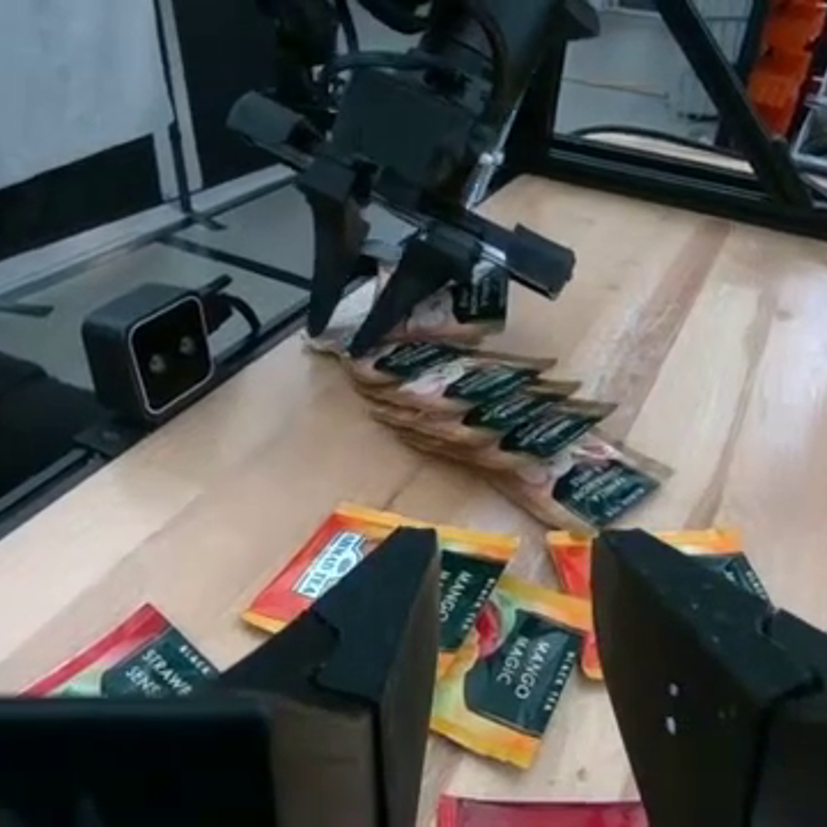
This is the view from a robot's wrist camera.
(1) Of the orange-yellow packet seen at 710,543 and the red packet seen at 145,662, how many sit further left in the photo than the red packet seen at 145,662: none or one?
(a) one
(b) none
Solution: b
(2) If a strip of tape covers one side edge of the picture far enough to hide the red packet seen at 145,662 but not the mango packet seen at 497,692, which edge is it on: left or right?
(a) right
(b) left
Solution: b
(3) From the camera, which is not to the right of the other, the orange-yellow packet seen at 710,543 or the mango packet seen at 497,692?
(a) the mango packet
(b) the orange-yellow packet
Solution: a
